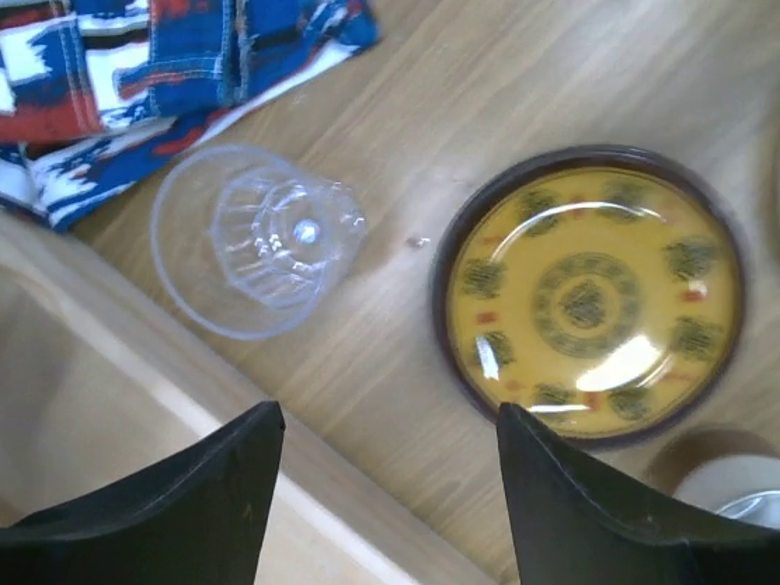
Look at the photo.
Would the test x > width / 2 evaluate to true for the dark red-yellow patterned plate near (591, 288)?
yes

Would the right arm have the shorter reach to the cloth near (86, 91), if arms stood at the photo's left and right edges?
no

